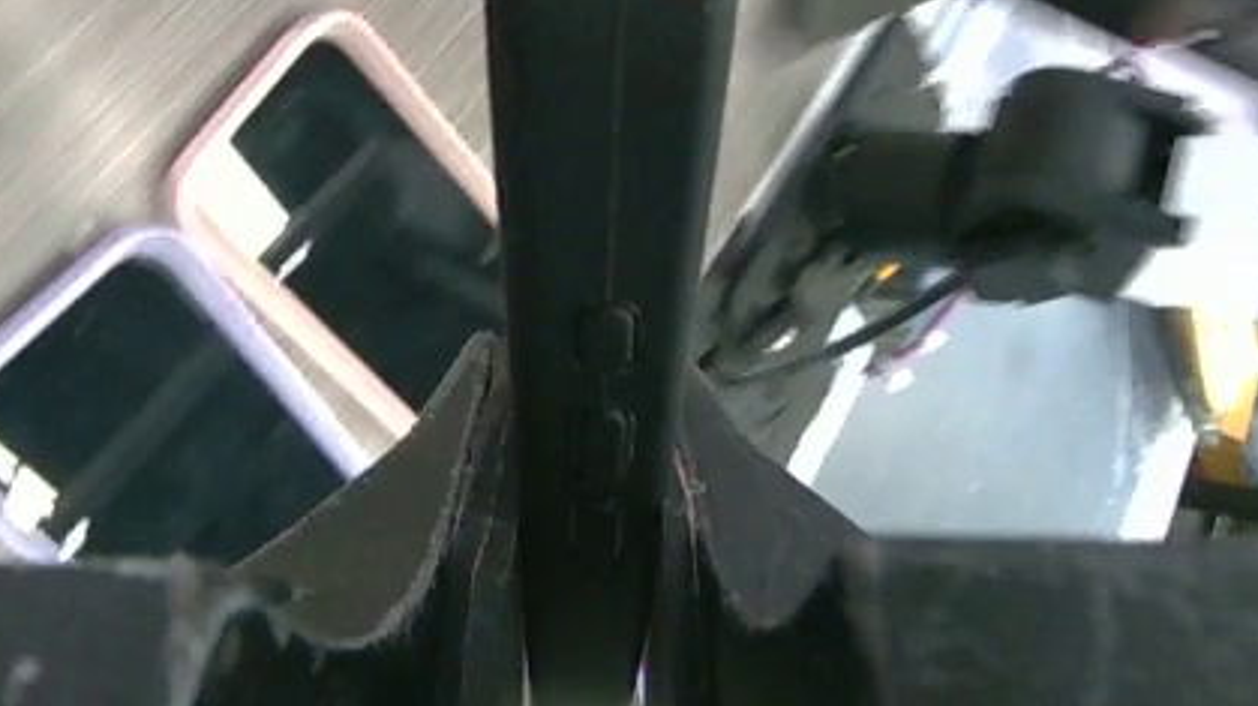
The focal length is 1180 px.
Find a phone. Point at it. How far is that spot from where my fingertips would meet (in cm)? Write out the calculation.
Where the fingertips would meet: pixel (579, 355), depth ~ 14.9 cm
Phone: pixel (133, 422), depth ~ 29.4 cm
Forward = object depth - fingertip depth = 29.4 - 14.9 = 14.5 cm
Right of the fingertips ~ -11.5 cm
Down from the fingertips ~ 3.5 cm
Straight-line distance = sqrt(forward**2 + right**2 + down**2) = sqrt(14.5**2 + (-11.5)**2 + 3.5**2) = 18.8 cm
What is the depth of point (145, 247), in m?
0.295
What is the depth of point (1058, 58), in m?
0.707
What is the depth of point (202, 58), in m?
0.315
